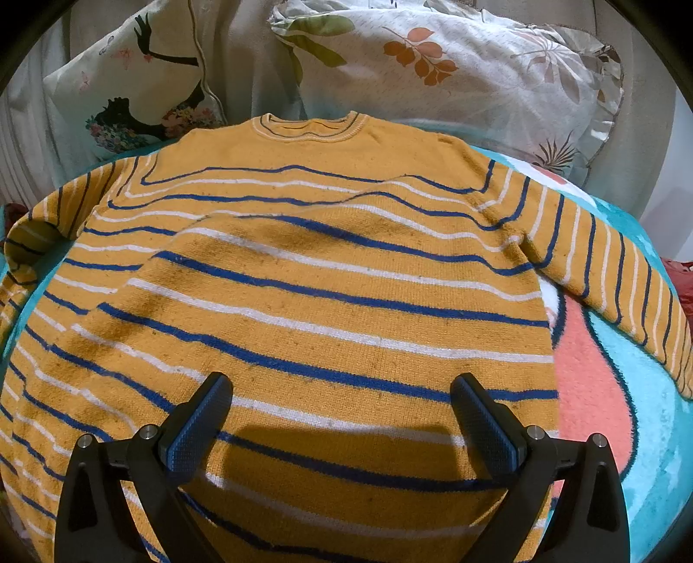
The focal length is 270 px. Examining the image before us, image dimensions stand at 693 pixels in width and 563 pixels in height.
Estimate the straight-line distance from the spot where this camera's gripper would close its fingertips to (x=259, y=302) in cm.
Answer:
5.5

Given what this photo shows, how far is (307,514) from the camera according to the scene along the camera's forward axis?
7.2 cm

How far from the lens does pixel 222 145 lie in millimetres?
246

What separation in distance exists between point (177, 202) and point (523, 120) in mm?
393

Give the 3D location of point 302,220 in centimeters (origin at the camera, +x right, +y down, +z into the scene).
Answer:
(-2.2, -4.3, 14.3)

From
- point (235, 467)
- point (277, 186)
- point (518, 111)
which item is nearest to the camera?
point (235, 467)

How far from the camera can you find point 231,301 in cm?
13.1

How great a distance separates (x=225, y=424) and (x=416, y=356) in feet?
0.287

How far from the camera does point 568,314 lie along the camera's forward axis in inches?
5.21

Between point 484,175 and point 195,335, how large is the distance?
26.9 cm

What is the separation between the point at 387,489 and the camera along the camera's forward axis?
79 millimetres

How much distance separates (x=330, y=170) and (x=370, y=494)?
218 millimetres

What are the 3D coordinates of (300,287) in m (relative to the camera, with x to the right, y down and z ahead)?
(-0.021, -0.005, 0.137)

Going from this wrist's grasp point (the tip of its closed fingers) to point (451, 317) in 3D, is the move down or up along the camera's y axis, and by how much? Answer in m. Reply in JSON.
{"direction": "up", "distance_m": 0.027}

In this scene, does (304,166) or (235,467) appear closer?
(235,467)

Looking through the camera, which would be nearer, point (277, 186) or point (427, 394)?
point (427, 394)

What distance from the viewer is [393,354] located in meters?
0.115

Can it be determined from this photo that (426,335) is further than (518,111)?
No

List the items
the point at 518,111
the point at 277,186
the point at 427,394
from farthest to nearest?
the point at 518,111
the point at 277,186
the point at 427,394

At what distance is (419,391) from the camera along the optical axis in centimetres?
10.5

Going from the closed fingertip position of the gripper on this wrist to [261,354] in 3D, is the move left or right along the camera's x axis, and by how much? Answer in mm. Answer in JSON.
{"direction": "left", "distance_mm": 37}

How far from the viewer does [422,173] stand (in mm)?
207

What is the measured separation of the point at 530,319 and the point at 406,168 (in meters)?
0.163

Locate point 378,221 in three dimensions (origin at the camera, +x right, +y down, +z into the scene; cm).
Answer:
(2.1, -4.5, 15.4)

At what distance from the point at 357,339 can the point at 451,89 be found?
304mm

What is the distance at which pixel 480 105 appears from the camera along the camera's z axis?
0.737 ft

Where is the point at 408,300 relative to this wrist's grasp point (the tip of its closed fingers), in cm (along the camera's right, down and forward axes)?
(3.2, -3.5, 0.3)
